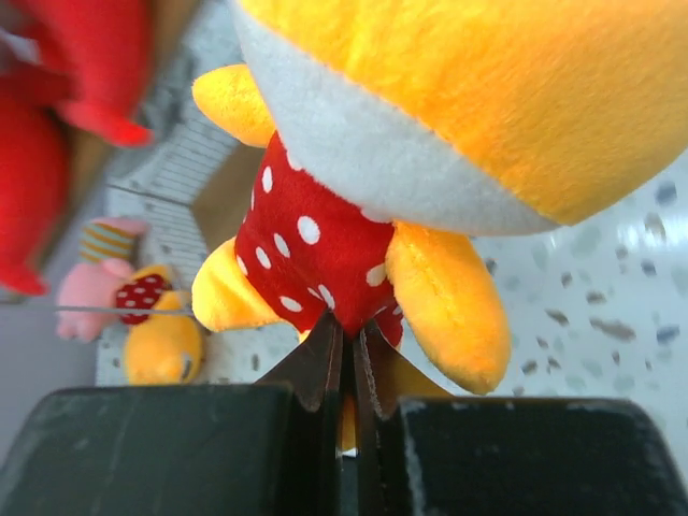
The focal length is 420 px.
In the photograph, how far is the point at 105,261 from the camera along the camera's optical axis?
2.077 ft

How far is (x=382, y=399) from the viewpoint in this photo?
0.240 feet

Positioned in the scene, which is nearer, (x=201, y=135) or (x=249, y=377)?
(x=249, y=377)

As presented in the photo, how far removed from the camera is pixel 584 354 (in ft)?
1.078

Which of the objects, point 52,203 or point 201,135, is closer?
point 52,203

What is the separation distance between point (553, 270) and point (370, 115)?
12.67 inches

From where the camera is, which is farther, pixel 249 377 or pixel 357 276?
pixel 249 377

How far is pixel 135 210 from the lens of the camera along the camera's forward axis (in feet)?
2.294

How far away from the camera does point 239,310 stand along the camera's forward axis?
0.158 metres

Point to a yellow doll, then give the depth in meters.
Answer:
[355, 161], 0.079 meters

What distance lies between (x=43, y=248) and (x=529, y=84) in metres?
0.315

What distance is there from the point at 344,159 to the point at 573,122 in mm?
39

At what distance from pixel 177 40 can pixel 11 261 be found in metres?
0.169

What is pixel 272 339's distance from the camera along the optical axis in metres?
0.504

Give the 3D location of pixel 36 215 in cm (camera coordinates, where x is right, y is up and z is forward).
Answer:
(-20.0, 3.1, 26.4)

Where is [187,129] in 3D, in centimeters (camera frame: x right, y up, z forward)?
(-25.4, 20.7, 64.6)

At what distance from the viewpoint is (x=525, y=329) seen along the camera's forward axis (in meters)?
0.354

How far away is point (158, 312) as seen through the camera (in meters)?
0.541
